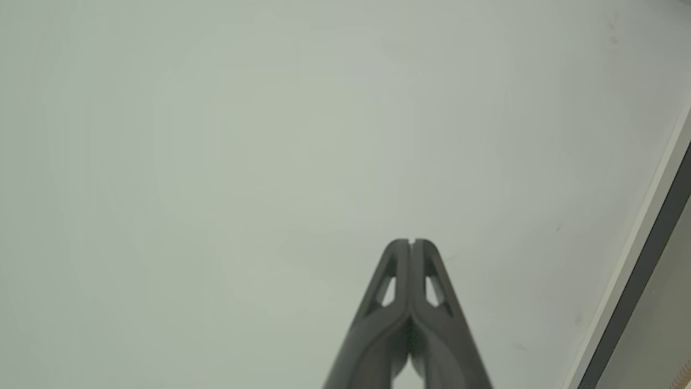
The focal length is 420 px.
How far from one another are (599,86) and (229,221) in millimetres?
566

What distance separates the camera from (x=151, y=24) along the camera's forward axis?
548 millimetres

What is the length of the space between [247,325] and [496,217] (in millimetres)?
479

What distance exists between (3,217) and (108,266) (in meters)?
0.158

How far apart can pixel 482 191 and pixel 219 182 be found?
15.19 inches

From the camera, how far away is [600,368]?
0.751 meters

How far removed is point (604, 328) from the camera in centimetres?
69.9

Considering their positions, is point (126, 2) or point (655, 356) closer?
point (126, 2)

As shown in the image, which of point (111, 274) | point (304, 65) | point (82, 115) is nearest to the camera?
point (304, 65)

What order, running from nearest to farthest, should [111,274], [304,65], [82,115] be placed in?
[304,65] < [82,115] < [111,274]

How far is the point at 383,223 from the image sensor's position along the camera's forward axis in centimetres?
64.7

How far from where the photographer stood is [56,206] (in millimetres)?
684

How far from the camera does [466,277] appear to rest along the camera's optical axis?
0.681m

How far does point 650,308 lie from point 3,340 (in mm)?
1175

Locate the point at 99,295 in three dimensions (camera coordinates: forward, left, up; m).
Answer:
(0.762, 0.413, -0.173)

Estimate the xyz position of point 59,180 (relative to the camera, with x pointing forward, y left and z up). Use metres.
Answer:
(0.662, 0.404, 0.019)

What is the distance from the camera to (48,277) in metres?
0.752

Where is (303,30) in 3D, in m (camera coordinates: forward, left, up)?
(0.530, 0.048, 0.197)

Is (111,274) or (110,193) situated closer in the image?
(110,193)

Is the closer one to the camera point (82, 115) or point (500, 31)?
point (500, 31)

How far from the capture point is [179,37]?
1.808ft

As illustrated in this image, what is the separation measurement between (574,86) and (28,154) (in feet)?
2.470

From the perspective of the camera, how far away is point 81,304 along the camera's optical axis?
0.775 meters
